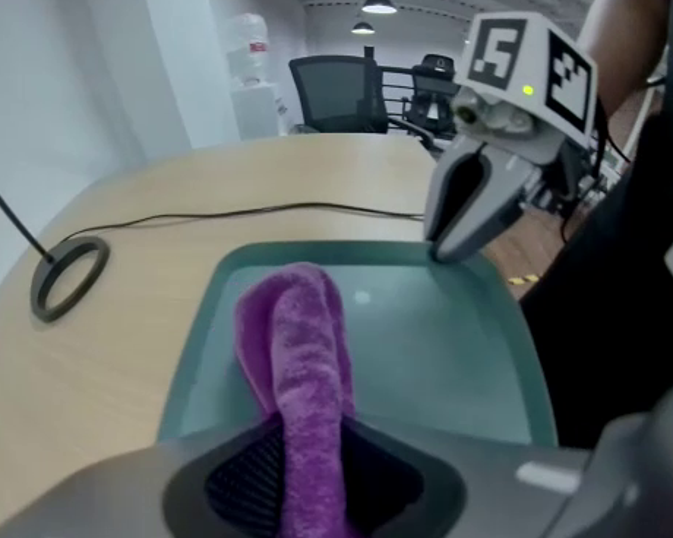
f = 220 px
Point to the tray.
439,357
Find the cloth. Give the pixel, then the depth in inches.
303,357, 4in
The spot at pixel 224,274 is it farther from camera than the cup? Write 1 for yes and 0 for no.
I can't see the cup here.
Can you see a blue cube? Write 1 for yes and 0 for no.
0
